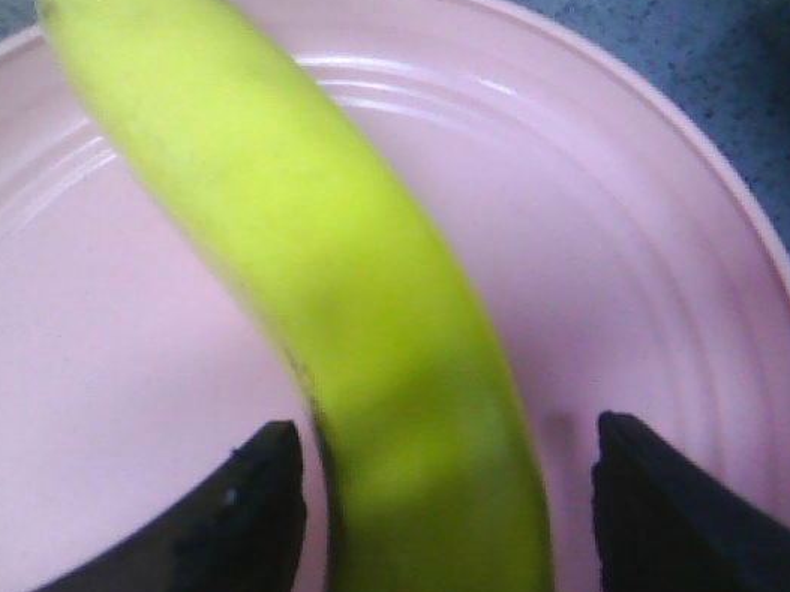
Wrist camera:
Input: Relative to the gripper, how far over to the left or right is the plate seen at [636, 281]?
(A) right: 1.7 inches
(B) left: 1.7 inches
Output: (A) right: 1.7 inches
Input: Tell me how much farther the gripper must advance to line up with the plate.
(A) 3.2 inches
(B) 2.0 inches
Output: (B) 2.0 inches
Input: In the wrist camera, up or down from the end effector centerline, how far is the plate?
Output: Up: 0.7 inches
